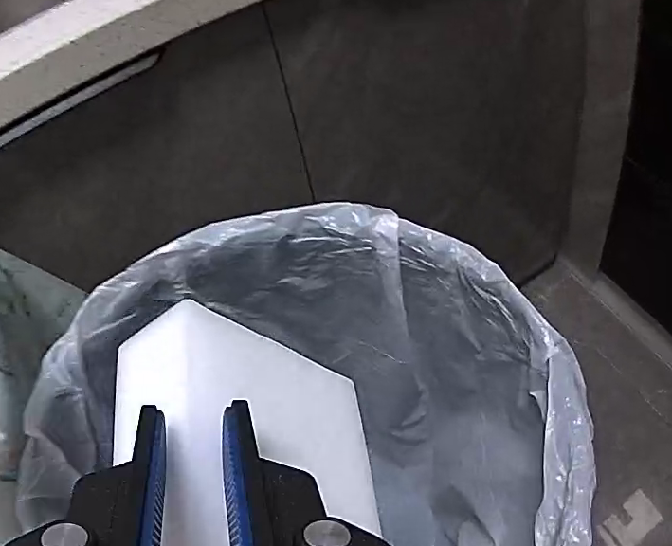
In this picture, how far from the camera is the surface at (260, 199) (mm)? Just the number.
637
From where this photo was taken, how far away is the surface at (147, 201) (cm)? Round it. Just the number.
56
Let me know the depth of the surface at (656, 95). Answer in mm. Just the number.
750
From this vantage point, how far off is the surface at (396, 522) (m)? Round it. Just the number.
0.43
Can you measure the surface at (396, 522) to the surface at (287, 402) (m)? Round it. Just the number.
0.33
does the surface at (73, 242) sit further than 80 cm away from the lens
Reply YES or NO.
NO
